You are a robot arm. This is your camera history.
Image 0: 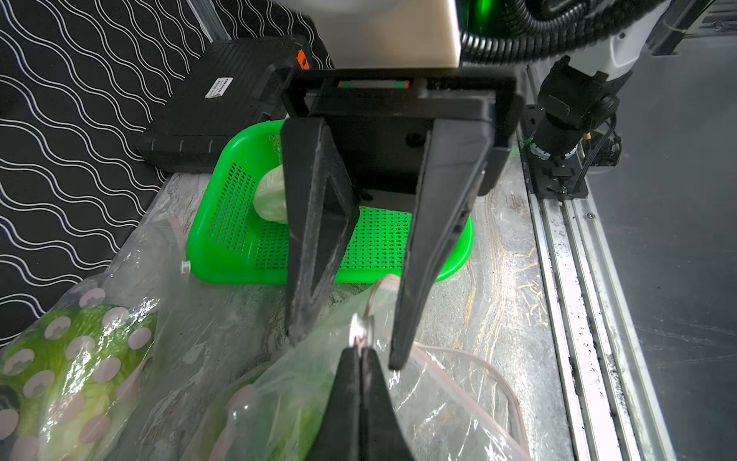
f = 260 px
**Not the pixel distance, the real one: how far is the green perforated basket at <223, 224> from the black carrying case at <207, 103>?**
roughly 0.299 m

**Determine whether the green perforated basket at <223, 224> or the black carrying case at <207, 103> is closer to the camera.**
the green perforated basket

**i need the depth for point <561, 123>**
roughly 0.374 m

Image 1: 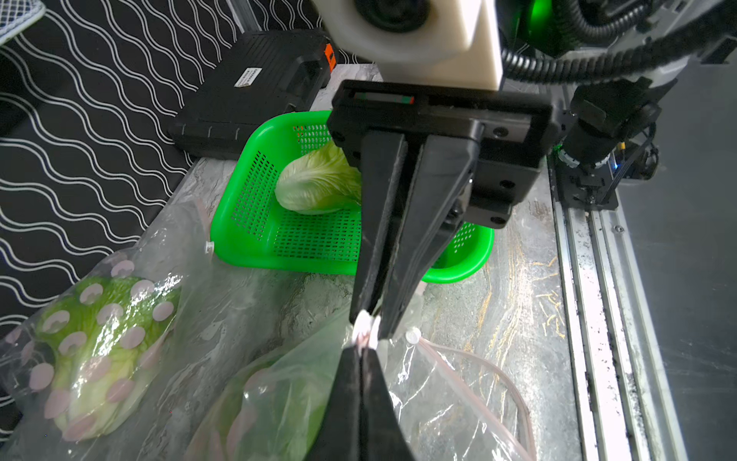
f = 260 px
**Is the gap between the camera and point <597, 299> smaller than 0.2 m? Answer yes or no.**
no

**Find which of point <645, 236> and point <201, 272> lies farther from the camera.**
point <201, 272>

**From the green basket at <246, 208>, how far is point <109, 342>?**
roughly 0.224 m

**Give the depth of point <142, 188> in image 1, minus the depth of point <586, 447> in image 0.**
0.254 m

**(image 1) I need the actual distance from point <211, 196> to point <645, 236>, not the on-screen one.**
roughly 0.728 m

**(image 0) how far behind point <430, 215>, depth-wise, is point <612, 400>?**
roughly 0.193 m

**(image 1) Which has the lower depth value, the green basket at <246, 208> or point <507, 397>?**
point <507, 397>

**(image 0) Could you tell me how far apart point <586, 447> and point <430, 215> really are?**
roughly 0.357 m

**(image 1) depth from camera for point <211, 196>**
roughly 0.529 m

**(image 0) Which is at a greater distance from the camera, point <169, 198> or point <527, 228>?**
point <169, 198>

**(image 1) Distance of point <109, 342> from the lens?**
roughly 0.317 m

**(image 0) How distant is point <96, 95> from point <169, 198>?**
roughly 0.200 m

